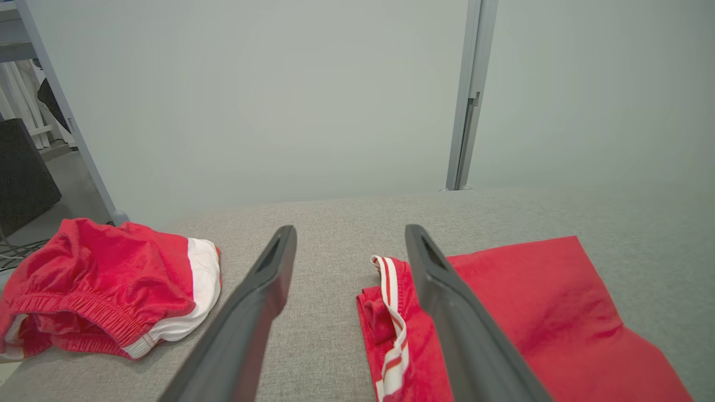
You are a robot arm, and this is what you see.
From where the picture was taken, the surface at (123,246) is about 256mm away.
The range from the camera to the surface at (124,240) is 257mm.
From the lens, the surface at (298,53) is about 639mm away.
